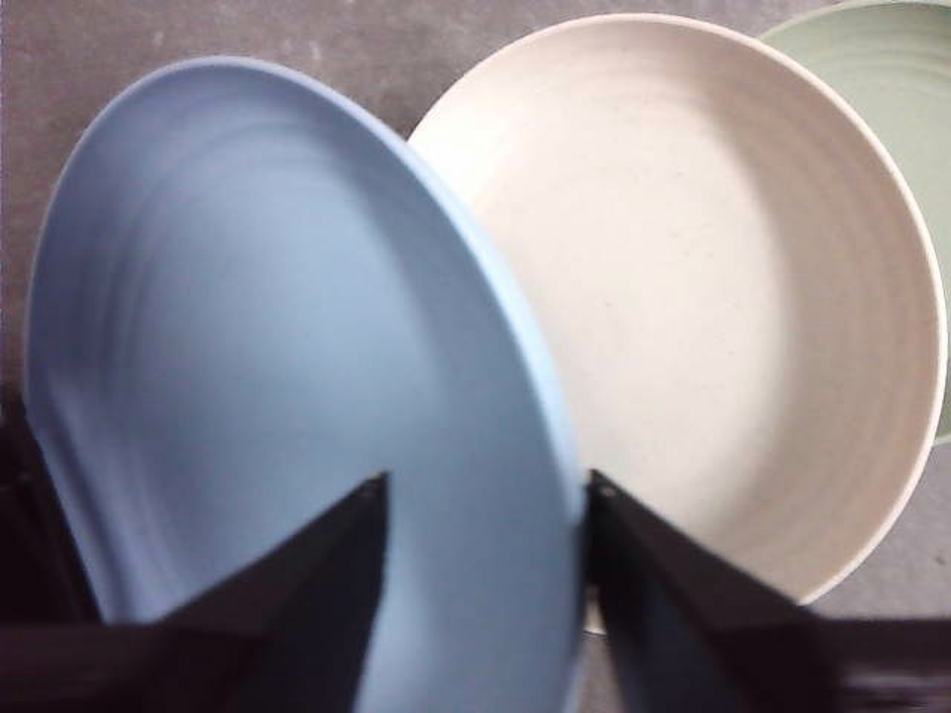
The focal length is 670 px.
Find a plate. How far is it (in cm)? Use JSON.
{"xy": [711, 236], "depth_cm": 22.1}
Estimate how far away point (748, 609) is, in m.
0.08
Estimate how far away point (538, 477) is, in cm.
13.4
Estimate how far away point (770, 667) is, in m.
0.07
